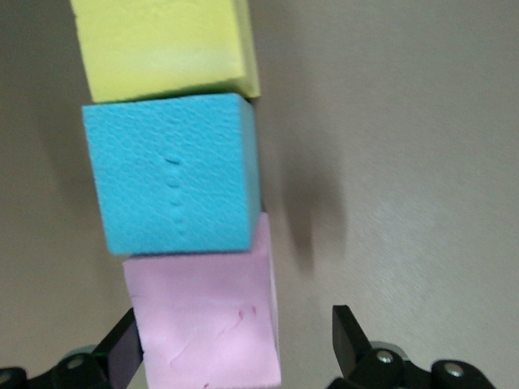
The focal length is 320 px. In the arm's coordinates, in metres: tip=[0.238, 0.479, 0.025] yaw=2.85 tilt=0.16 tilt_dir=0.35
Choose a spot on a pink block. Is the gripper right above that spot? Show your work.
Pink block: at (206, 311)
Going straight down, the gripper lands at: (240, 309)
Offset right in the picture ≈ -0.009 m
Offset up in the picture ≈ 0.018 m
Picture right, in the arm's axes = (cos(yaw), sin(yaw)) = (cos(2.85), sin(2.85)) = (-0.958, 0.287)
Picture up, in the arm's axes = (-sin(yaw), cos(yaw)) = (-0.287, -0.958)
Move = offset right · picture right + offset up · picture up = -0.009 · (-0.958, 0.287) + 0.018 · (-0.287, -0.958) = (0.003, -0.020) m
Target = tip + move = (0.238, 0.479) + (0.003, -0.020) = (0.241, 0.459) m
Length of the move = √(0.003² + (-0.020)²) = 0.02022 m
Lined up (within 0.02 m)? 0.02022 ≥ 0.02, so no
